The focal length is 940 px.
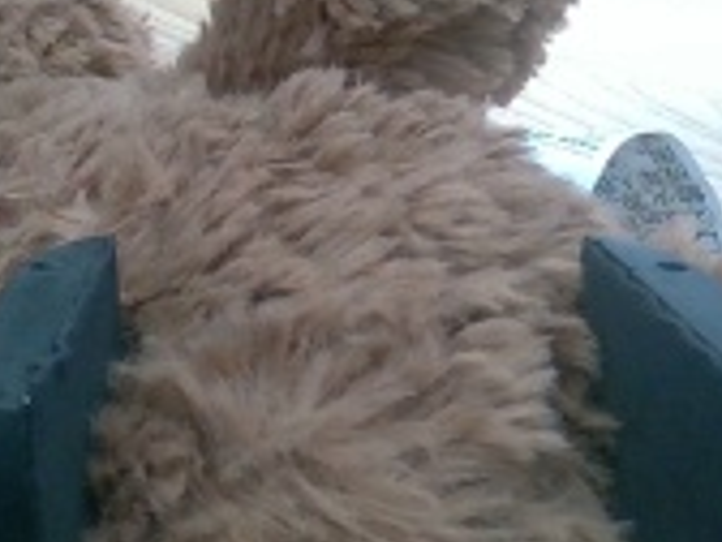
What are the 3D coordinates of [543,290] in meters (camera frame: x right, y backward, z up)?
(0.019, -0.101, -0.002)

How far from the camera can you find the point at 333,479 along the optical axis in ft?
0.273

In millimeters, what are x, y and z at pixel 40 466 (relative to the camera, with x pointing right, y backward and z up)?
(-25, -71, -15)

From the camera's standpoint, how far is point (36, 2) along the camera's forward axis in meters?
0.162

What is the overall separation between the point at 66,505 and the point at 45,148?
6.0cm

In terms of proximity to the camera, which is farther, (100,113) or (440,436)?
(100,113)

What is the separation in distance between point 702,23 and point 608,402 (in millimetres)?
214

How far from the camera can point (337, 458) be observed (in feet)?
0.278

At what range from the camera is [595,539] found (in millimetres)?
87

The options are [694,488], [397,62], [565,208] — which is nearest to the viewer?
[694,488]

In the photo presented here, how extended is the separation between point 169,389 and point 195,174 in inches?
1.39

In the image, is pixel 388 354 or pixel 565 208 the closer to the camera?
pixel 388 354

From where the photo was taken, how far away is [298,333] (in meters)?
0.092

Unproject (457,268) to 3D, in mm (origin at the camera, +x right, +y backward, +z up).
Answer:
(10, -100, 0)

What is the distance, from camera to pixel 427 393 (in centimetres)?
9.0

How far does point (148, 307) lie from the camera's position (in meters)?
0.097

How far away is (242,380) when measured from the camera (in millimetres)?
90

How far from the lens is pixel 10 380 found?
0.071 metres

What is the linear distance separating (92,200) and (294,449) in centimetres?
4.6

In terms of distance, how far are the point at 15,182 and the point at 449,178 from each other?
5.4 cm

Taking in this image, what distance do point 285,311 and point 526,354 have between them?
2.4 centimetres

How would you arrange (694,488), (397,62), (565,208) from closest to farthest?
1. (694,488)
2. (565,208)
3. (397,62)

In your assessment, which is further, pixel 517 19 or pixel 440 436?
pixel 517 19
